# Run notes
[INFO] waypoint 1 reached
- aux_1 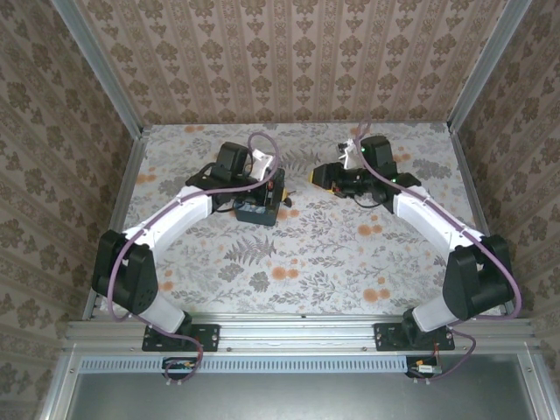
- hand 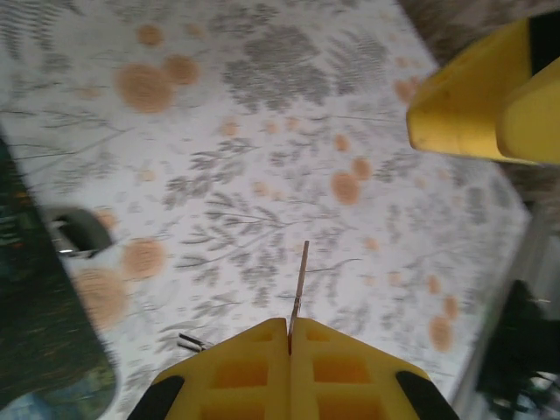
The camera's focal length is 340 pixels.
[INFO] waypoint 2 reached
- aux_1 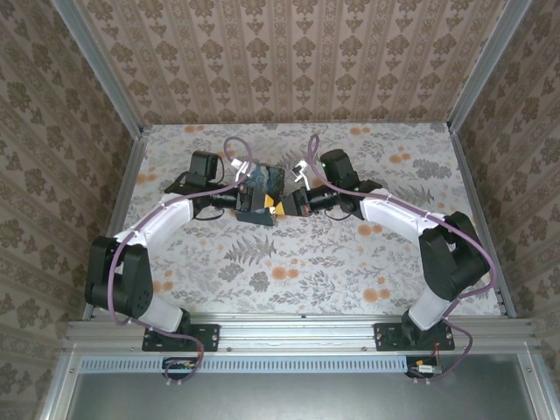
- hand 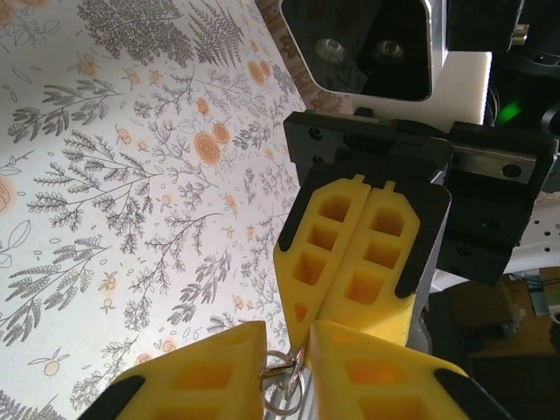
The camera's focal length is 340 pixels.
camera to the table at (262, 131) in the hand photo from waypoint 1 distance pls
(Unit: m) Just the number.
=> 0.338
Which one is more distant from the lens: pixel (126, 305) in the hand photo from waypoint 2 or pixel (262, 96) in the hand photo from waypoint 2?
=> pixel (262, 96) in the hand photo from waypoint 2
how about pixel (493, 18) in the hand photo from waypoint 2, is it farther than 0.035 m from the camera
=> Yes
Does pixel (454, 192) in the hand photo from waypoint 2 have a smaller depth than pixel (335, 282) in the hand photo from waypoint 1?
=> Yes
